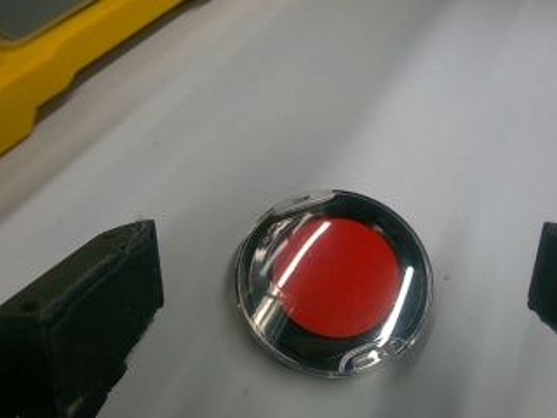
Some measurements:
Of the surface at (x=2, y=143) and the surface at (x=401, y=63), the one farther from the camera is the surface at (x=401, y=63).
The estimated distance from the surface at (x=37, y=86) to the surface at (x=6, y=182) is 4 cm.
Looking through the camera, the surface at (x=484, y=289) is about 12 cm away.
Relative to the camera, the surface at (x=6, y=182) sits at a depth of 15 cm.
